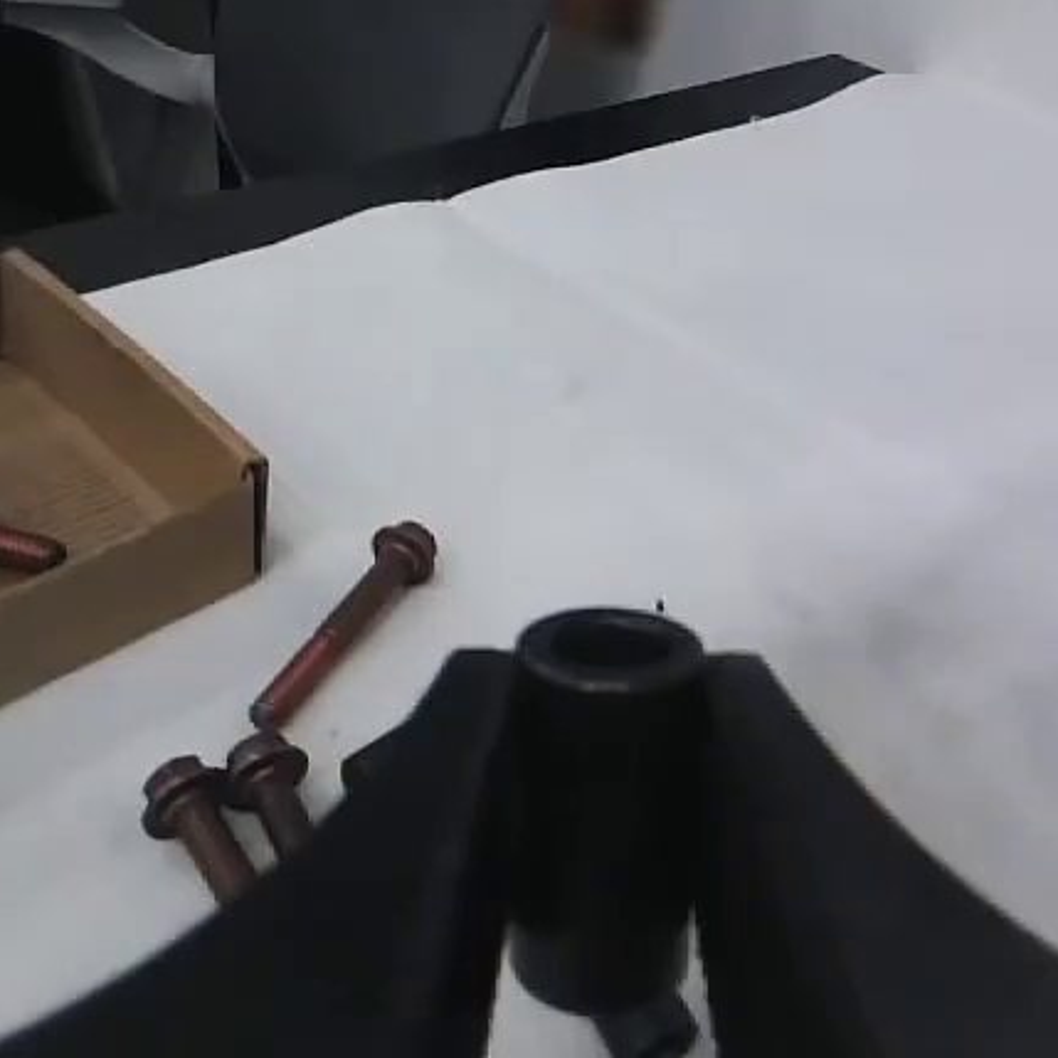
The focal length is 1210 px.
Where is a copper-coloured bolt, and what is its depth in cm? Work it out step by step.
Pixel: (270, 768)
Edge pixels: (264, 733), (272, 843)
Apparent span = sqrt((272 - 264)^2 + (843 - 733)^2) = 110 px
Physical span: about 2.5 cm
Distance = focal length * physical span / apparent span = 1210 * 2.5 / 110 = 27.5 cm
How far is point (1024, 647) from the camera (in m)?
0.36
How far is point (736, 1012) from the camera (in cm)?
9.3
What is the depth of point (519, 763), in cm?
10.9
